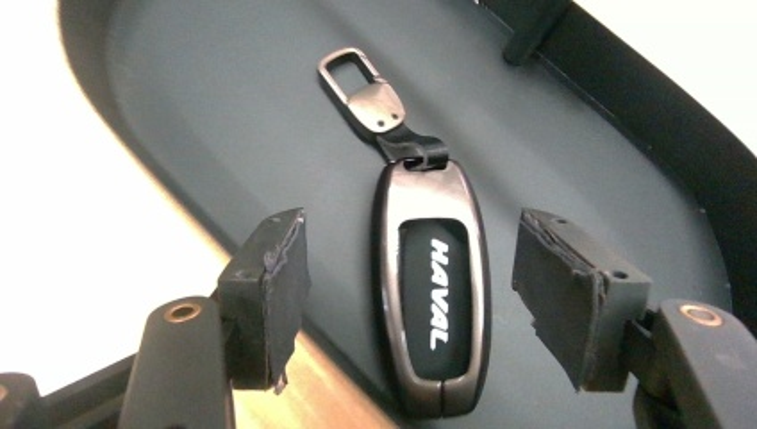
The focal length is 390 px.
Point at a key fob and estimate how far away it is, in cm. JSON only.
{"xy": [432, 252], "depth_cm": 13.9}
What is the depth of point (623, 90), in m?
0.16
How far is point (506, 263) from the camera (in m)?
0.15
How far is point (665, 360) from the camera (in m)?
0.06
